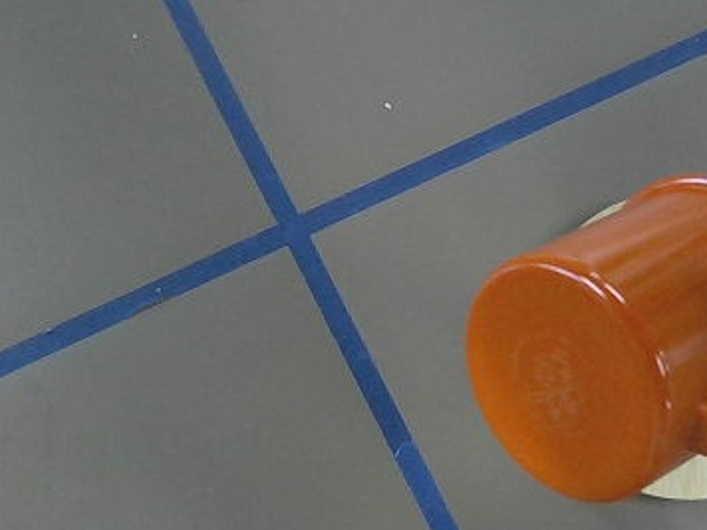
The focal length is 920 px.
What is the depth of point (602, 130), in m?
0.397
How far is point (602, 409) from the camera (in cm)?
21.8
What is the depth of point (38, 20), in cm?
39.3
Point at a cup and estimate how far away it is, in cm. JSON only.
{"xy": [644, 342], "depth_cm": 20.6}
